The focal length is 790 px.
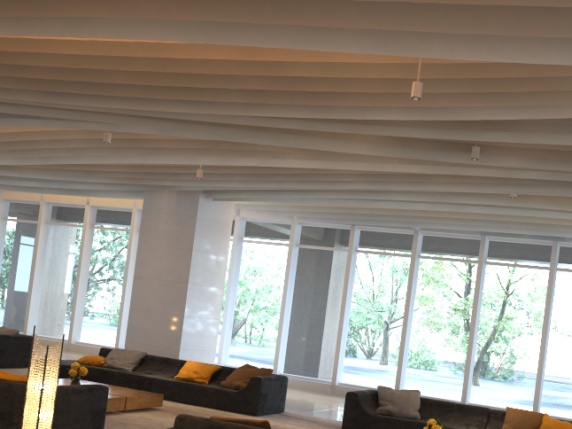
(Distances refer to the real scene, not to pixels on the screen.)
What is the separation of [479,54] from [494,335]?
33.2 ft

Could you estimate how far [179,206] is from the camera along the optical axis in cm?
1525

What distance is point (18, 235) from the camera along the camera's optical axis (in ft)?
67.5

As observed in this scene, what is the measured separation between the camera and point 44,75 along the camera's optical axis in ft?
28.6

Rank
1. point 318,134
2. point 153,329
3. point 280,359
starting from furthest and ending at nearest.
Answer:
point 280,359
point 153,329
point 318,134

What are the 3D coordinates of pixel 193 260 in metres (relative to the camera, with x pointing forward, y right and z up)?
(15.00, -1.72, -0.87)

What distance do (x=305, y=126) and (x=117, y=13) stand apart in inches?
108

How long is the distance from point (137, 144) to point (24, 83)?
9.77ft

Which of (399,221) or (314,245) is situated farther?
(314,245)

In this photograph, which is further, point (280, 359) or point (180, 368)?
point (280, 359)

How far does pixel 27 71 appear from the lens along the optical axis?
346 inches

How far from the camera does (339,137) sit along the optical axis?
9.05 meters

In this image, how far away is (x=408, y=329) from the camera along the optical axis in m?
15.4

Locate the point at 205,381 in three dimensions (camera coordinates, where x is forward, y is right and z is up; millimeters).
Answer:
(12099, -1238, -2567)

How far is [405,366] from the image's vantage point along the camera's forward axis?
15387mm

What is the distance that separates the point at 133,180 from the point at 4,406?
7357 mm

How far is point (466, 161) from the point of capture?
8.88 m

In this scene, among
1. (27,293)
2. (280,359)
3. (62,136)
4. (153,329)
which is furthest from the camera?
(27,293)

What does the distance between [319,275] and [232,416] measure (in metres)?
6.00

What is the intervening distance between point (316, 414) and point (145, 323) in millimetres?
4354

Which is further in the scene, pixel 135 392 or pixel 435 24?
pixel 135 392

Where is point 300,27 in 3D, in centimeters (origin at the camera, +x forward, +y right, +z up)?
(598, 12, 135)

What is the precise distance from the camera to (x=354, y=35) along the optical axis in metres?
5.86
